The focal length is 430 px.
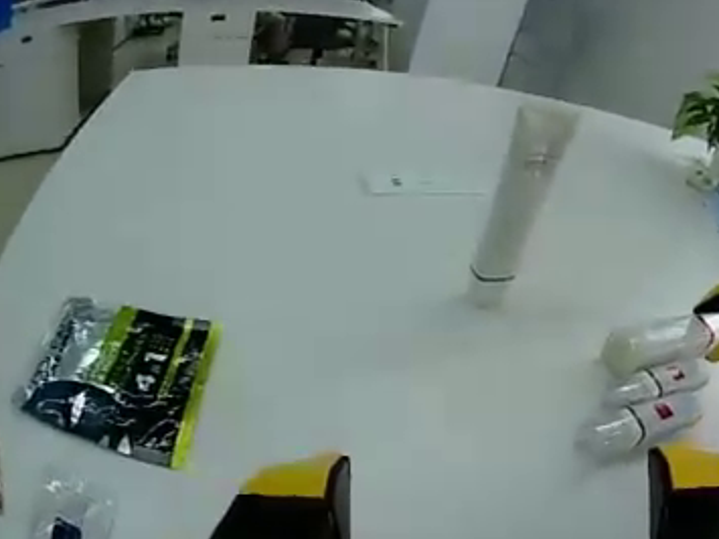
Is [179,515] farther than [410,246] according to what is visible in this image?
No

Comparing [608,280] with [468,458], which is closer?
[468,458]

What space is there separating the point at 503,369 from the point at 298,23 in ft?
10.634

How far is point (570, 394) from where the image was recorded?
29.4cm

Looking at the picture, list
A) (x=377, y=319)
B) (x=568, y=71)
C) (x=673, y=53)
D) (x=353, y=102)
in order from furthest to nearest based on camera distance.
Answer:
1. (x=568, y=71)
2. (x=673, y=53)
3. (x=353, y=102)
4. (x=377, y=319)

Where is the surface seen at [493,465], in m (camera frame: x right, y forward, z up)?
(0.079, 0.246, -0.127)

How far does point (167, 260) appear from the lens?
14.53 inches

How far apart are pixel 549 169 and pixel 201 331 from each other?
28.8 cm

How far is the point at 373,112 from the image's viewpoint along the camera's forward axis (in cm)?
73.2

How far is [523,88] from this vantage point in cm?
330.4

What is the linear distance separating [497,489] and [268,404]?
0.156 m

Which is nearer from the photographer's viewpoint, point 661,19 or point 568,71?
point 661,19

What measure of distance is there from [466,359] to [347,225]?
193 mm

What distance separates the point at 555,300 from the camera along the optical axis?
38.2 cm

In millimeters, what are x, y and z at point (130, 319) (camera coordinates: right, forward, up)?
(-188, 309, -38)

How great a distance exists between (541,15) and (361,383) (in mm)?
3757

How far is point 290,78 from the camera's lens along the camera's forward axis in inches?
33.26

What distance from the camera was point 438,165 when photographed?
589 millimetres

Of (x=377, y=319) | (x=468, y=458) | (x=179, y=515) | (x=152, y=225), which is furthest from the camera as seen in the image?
(x=152, y=225)

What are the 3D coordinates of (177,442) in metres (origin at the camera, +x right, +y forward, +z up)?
(-0.123, 0.240, -0.105)

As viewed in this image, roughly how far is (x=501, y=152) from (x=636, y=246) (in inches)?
11.04

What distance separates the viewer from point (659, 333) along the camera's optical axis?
30.3 cm

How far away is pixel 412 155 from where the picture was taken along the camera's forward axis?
603mm
